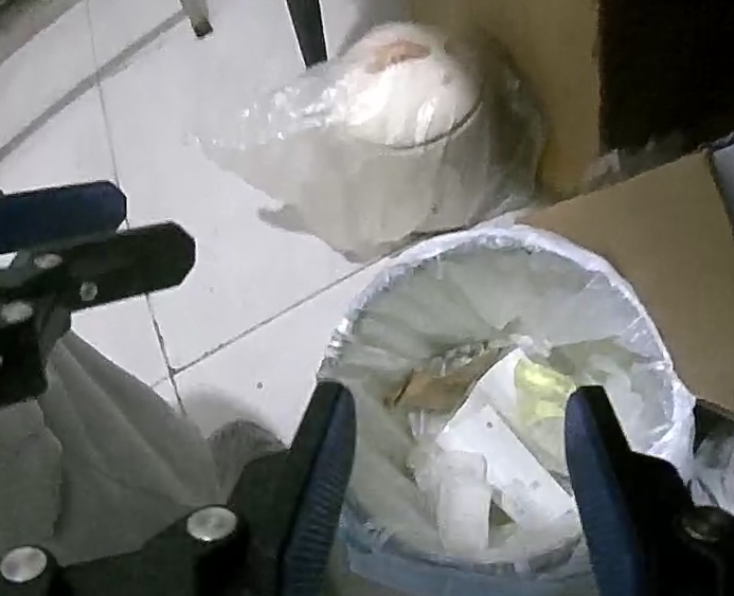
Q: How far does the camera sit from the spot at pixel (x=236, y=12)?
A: 1038 mm.
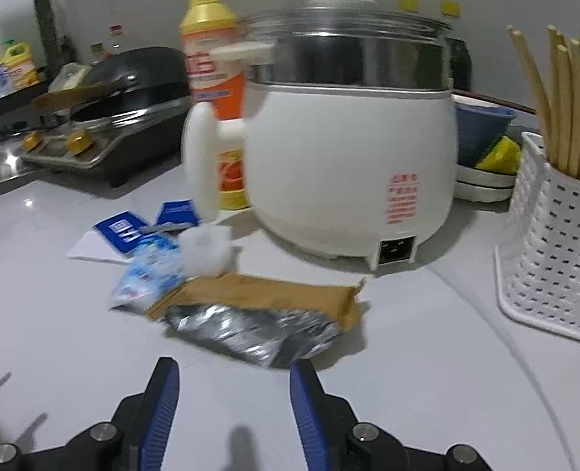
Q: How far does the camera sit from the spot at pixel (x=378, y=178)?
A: 213 mm.
